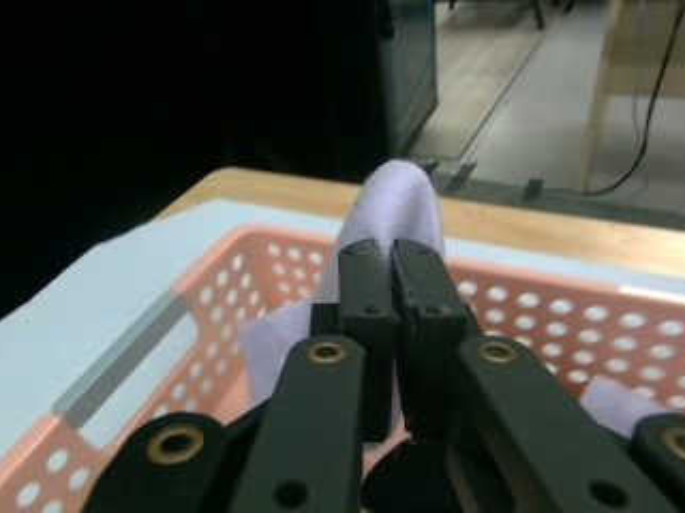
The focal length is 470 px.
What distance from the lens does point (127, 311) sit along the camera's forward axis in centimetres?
37.4

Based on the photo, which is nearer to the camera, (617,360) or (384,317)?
(384,317)

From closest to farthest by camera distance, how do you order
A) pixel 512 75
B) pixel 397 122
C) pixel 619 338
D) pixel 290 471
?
pixel 290 471, pixel 619 338, pixel 397 122, pixel 512 75

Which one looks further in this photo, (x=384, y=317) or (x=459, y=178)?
(x=459, y=178)

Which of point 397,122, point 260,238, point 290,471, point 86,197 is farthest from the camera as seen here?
point 397,122

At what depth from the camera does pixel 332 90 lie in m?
1.389

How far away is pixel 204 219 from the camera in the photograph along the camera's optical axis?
466 millimetres

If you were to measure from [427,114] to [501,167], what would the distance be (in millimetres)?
444

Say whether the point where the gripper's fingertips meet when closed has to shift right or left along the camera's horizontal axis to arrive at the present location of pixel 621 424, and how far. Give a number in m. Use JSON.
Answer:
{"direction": "right", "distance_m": 0.111}

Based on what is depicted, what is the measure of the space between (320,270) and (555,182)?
60.68 inches

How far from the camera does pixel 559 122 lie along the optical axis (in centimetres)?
191.3

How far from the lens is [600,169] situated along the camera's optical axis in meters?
1.609

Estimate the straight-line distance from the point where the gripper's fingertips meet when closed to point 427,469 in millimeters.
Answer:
139

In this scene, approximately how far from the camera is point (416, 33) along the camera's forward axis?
5.580 ft

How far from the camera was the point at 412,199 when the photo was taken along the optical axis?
4.68 inches

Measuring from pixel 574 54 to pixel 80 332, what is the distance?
2.769m

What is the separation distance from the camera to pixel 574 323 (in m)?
0.221

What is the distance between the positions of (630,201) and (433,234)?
160.4 centimetres

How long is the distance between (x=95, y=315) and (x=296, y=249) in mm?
204

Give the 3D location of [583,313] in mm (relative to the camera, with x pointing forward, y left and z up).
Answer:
(216, -113, -27)

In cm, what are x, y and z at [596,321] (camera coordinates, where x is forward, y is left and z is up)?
(21.5, -11.8, -3.0)

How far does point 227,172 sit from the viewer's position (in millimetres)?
571

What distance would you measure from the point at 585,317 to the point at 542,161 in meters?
1.668

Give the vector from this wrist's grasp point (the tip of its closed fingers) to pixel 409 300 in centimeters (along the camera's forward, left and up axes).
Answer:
(-2.9, -0.2, -0.1)

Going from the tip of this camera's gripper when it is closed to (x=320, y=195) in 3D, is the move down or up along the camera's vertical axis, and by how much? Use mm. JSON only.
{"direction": "up", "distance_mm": 71}

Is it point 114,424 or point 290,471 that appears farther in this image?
point 114,424

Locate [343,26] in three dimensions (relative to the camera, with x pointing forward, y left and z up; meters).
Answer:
(1.291, -0.004, 0.641)
